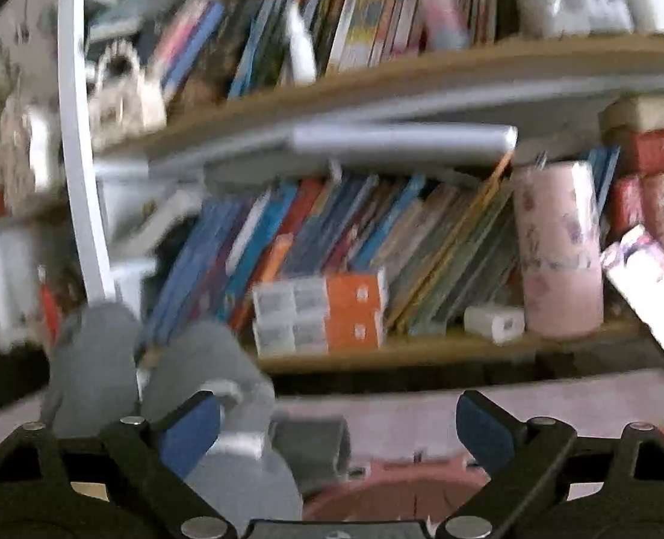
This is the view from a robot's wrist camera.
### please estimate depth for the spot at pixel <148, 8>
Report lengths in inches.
From the lens, the spot at pixel <148, 8> is about 19.9 inches away.

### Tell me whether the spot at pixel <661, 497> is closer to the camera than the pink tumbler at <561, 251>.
Yes

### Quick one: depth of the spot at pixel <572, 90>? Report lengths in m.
Seen from the camera, the spot at pixel <572, 90> lies at a depth of 0.452 meters.

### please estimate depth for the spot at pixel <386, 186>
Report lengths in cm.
Seen from the camera, the spot at pixel <386, 186> lies at a depth of 50.0 centimeters.

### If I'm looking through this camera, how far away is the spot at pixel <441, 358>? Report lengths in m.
The spot at pixel <441, 358> appears at a camera distance of 0.446 meters.

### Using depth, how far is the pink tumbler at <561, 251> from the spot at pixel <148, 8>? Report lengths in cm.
Measured point to point, the pink tumbler at <561, 251> and the spot at pixel <148, 8> are 59.0 centimeters apart.

